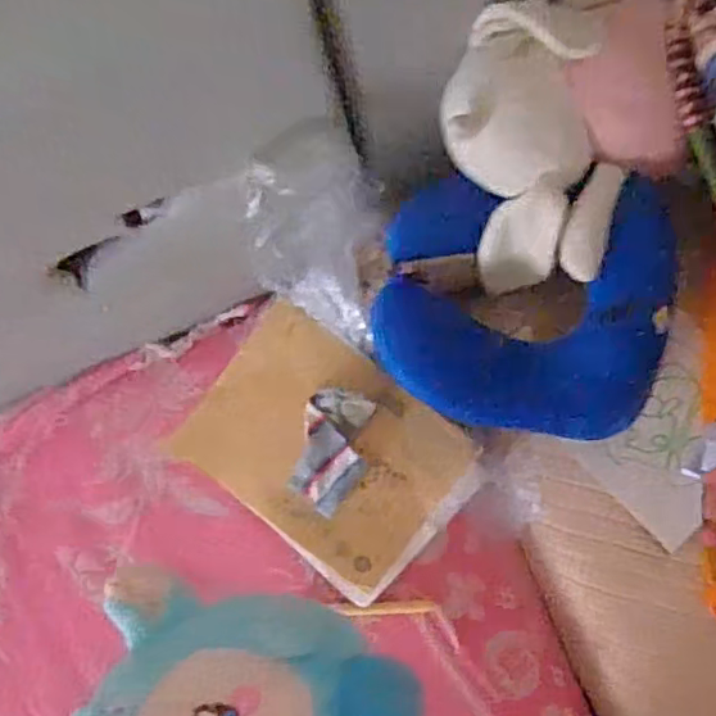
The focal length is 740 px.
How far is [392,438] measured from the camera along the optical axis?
708 mm

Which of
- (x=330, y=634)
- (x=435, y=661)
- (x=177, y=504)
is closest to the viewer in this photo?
(x=330, y=634)

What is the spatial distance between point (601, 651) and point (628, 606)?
5.6cm

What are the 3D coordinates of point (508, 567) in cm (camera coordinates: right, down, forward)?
(15.3, 21.3, 71.4)

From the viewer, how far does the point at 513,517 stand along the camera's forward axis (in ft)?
2.38

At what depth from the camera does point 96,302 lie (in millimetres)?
922

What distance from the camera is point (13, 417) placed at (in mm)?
797

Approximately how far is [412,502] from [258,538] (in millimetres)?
155

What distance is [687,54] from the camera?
625mm

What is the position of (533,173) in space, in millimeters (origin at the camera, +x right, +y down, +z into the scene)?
(149, -148, 640)

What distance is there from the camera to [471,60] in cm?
64.5

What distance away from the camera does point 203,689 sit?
0.38m

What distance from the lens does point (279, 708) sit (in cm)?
37.7

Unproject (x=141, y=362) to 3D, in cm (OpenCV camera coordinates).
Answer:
(-21.0, 1.2, 79.3)

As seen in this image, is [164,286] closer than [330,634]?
No

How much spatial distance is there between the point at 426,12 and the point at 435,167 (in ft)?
0.46

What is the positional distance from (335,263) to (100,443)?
29.3 cm

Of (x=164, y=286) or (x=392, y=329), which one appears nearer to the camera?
(x=392, y=329)

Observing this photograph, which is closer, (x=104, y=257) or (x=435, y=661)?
(x=435, y=661)

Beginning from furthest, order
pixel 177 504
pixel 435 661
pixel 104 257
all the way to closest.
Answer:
1. pixel 104 257
2. pixel 177 504
3. pixel 435 661

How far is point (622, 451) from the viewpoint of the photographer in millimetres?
697

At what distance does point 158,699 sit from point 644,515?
49.1cm

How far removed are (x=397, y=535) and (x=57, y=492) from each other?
338 millimetres
